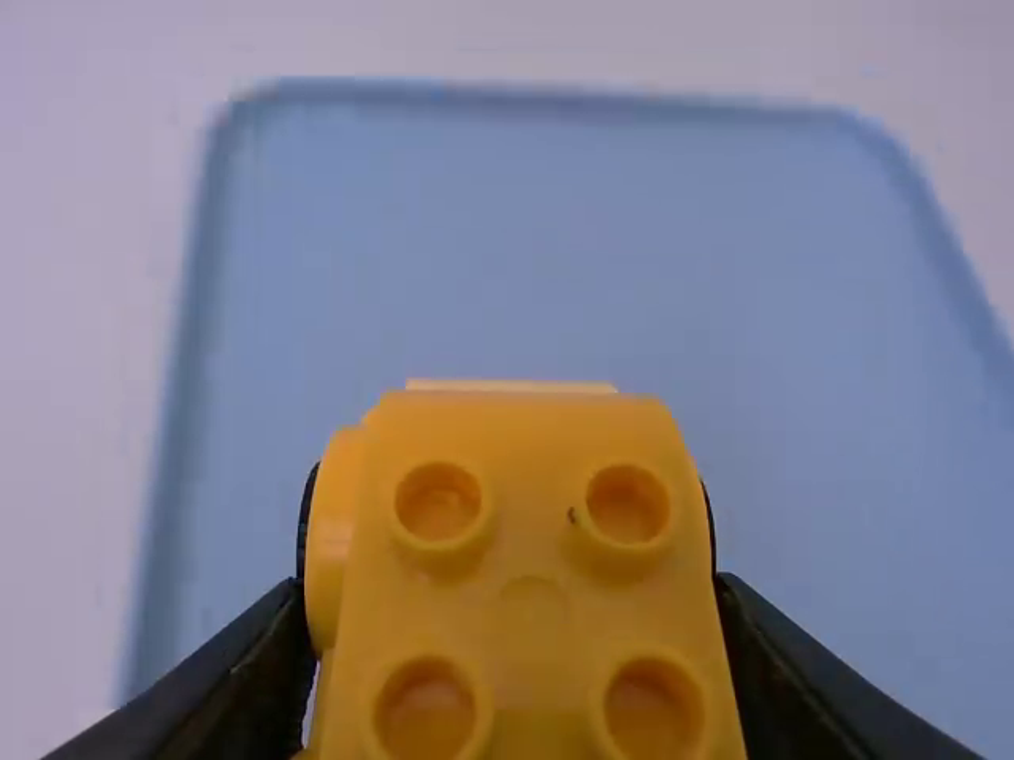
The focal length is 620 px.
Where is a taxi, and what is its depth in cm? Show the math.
Pixel: (529, 556)
Opposite edges: (304, 570), (713, 570)
Apparent size = 713 − 304 = 409 px
Real size ≈ 4.9 cm
Depth = focal length × real size / apparent size = 620 × 4.9 / 409 = 7.4 cm
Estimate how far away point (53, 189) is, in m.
0.206
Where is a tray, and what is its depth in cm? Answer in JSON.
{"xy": [541, 254], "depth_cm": 21.6}
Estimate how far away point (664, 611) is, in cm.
7.0
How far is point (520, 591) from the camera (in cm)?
6.9
